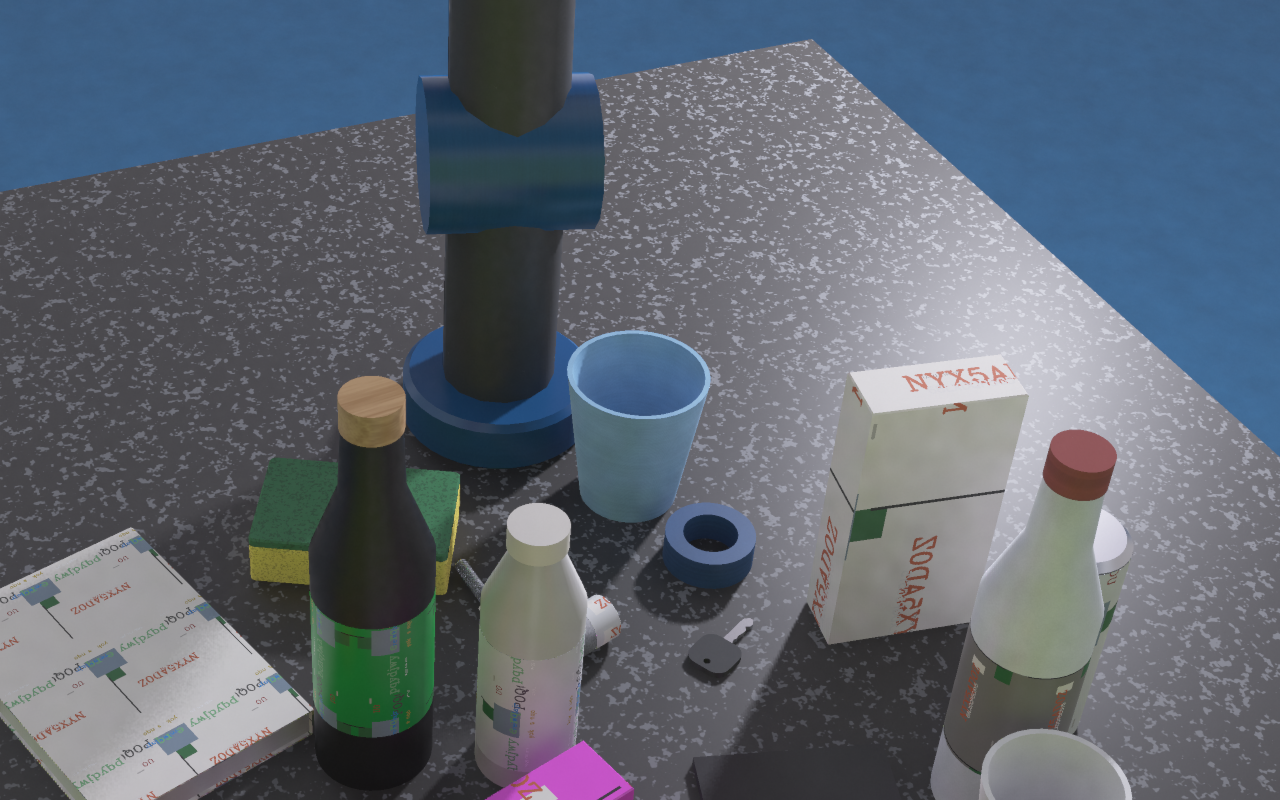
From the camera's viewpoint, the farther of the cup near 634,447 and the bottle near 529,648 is the cup.
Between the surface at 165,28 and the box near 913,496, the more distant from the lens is the surface at 165,28.
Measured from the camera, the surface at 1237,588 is 117.8 cm away.
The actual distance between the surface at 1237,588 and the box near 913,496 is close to 24.7 cm.
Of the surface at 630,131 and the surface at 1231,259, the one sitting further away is the surface at 1231,259.
